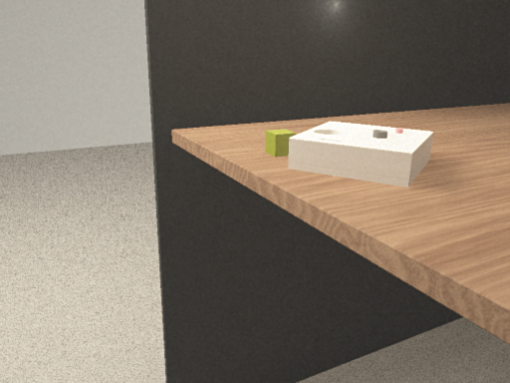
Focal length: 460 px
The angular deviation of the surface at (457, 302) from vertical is 0°.
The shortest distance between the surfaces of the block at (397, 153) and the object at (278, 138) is 1.1 inches.
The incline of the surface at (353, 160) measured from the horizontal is 90°.
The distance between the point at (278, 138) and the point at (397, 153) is 8.5 inches.
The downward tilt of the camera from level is 18°.
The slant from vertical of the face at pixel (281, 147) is 0°.
